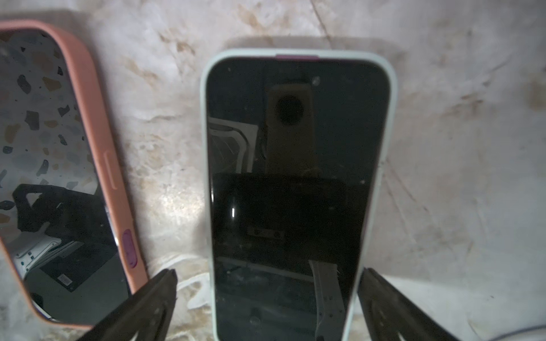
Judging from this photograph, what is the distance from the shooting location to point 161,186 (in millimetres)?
98

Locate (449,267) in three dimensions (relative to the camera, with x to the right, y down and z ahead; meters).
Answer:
(0.092, 0.047, 0.097)

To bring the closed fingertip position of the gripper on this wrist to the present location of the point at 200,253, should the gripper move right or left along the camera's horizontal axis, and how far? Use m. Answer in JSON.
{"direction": "left", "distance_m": 0.039}

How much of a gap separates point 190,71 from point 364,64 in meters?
0.07

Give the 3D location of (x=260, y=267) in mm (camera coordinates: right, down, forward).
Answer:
(-4, 46, 95)

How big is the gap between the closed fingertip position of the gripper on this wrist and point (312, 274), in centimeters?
2.1

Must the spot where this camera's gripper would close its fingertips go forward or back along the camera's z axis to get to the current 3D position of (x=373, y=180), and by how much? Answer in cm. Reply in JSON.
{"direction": "back", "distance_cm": 1.8}

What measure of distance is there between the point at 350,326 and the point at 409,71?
12.8cm

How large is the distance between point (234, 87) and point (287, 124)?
0.03 meters

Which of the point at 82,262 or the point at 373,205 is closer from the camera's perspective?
the point at 373,205

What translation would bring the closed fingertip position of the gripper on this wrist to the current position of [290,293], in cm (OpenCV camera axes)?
(1.0, 0.8, 0.2)

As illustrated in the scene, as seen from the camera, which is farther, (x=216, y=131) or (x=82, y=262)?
(x=82, y=262)

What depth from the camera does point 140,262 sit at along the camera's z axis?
10.6 centimetres

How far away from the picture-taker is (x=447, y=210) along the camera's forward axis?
0.09 m

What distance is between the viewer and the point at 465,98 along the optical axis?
77mm

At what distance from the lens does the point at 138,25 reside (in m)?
0.08

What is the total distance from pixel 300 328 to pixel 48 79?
6.22 inches

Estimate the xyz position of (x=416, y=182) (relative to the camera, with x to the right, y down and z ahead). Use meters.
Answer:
(0.067, 0.005, 0.086)

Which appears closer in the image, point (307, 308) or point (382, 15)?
point (382, 15)

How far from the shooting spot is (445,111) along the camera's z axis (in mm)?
78

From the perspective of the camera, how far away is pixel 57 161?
87 millimetres

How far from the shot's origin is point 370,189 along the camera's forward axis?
79 mm

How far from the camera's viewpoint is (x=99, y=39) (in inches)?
3.22

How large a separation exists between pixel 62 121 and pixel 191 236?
0.07 meters

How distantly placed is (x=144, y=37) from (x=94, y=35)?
0.88 inches
